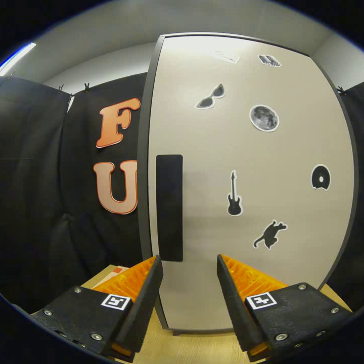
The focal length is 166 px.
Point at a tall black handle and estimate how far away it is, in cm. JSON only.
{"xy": [170, 206], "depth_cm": 20.1}
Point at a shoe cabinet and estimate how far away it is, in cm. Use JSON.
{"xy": [245, 167], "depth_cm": 19.6}
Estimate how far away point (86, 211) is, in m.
0.85
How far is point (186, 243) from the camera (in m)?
0.21
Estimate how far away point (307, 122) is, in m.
0.18
